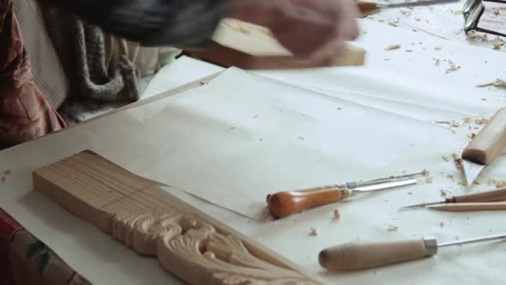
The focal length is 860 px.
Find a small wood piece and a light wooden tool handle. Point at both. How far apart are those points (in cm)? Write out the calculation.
Small wood piece: pixel (261, 50), depth ~ 107.5 cm
Light wooden tool handle: pixel (373, 254), depth ~ 101.2 cm
Gap across the image ~ 28.1 cm
Depth gap = 107.5 - 101.2 = 6.3 cm
Total distance = sqrt(gap across the image**2 + depth gap**2) = sqrt(28.1**2 + 6.3**2) = 28.8 cm
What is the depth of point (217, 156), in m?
1.258
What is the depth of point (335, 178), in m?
1.202
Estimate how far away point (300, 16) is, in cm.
93.5
